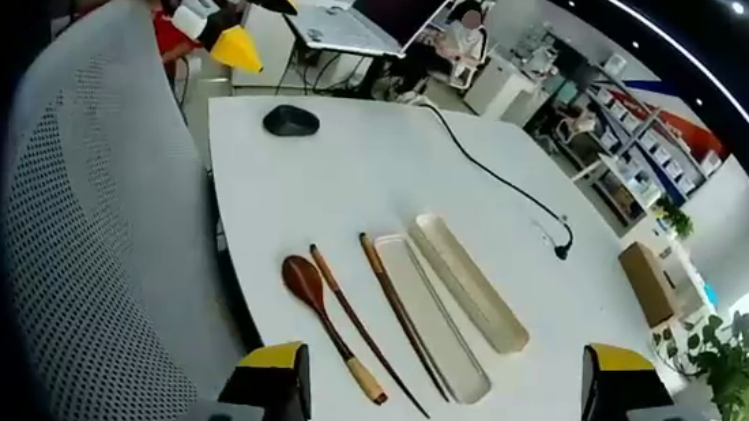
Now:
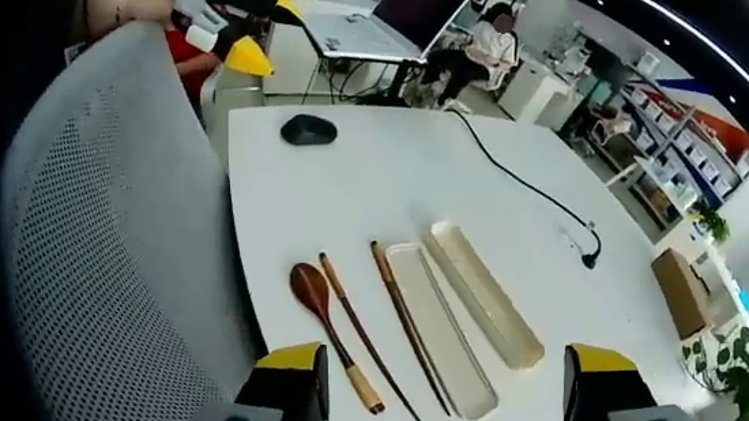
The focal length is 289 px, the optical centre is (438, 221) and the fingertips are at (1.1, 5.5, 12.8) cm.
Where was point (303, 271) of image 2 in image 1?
[294, 264]
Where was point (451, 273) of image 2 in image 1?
[438, 264]
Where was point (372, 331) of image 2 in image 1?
[368, 322]
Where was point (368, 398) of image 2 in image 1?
[370, 389]
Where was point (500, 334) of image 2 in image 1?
[488, 321]
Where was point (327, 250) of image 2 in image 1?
[317, 241]
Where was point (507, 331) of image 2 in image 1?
[494, 319]
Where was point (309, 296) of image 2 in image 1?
[303, 289]
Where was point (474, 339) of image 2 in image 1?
[464, 328]
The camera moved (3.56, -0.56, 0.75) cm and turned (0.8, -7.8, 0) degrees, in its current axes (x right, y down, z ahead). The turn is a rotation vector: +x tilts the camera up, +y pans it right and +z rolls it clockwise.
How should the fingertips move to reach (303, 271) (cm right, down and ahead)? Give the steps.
Match in image 1: (294, 264)
Lens distortion: large, but it mostly cancels out here
Without the rotation = (294, 264) rotated by (-0.8, 7.8, 0) degrees = (340, 266)
Disparity in x = 340 − 303 = 37 px
Pixels from centre = 340 − 438 = -98 px
Depth = (focal length × move right − pixels from centre × move ahead) ÷ disparity = (289 × 3.56 − (-98) × 0.75) ÷ 37 = (1028.84 − (-73.5)) ÷ 37 = 1102.34 ÷ 37 = 29.8 cm
Right of the camera ≈ -15.4 cm
Down from the camera ≈ 5.7 cm
Offset = (right, down, depth) − fingertips = (-15.4, 5.7, 29.8) − (1.1, 5.5, 12.8) = (-16.5, 0.2, 17.0) cm
Between the fingers? no
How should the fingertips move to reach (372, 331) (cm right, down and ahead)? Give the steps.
Match in image 1: (368, 322)
Lens distortion: small
Without the rotation = (368, 322) rotated by (-0.8, 7.8, 0) degrees = (408, 324)
Disparity in x = 408 − 372 = 36 px
Pixels from centre = 408 − 438 = -30 px
Depth = (focal length × move right − pixels from centre × move ahead) ÷ disparity = (289 × 3.56 − (-30) × 0.75) ÷ 36 = (1028.84 − (-22.5)) ÷ 36 = 1051.34 ÷ 36 = 29.2 cm
Right of the camera ≈ -7.2 cm
Down from the camera ≈ 11.9 cm
Offset = (right, down, depth) − fingertips = (-7.2, 11.9, 29.2) − (1.1, 5.5, 12.8) = (-8.3, 6.4, 16.4) cm
Between the fingers? no
